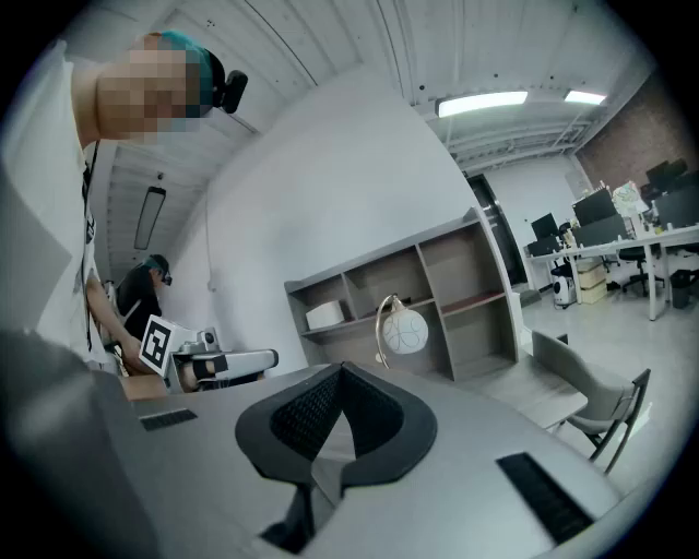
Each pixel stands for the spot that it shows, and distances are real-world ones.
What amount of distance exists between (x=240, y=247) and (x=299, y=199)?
2.034 feet

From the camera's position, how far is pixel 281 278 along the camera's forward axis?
0.972 metres

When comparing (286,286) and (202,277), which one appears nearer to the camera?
(286,286)

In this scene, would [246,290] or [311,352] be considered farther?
[246,290]

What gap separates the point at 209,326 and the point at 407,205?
1.994 meters

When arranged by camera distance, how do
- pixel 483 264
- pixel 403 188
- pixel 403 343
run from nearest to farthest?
pixel 403 343, pixel 483 264, pixel 403 188

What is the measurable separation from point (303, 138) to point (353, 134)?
40.1 cm

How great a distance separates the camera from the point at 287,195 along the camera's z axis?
0.965 meters

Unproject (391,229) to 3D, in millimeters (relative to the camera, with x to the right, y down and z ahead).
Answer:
(199, -231, 737)

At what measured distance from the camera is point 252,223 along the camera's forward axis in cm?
108.4

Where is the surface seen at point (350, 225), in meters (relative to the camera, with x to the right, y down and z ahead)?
(0.007, -0.273, 0.812)

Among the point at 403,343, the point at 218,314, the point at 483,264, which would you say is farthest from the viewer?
the point at 218,314

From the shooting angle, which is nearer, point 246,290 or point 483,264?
point 483,264

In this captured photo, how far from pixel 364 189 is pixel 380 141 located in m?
0.318

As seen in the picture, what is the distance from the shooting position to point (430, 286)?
1.827 feet

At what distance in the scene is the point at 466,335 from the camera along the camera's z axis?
607 millimetres

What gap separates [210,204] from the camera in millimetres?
1391

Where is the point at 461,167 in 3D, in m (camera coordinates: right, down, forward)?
(2.186, -2.172, 2.476)

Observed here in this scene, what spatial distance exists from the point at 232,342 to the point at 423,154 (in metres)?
1.875

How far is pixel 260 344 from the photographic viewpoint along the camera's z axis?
1053 millimetres

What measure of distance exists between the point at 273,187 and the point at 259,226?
0.972 ft

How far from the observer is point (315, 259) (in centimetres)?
88.3

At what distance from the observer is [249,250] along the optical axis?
3.577 feet
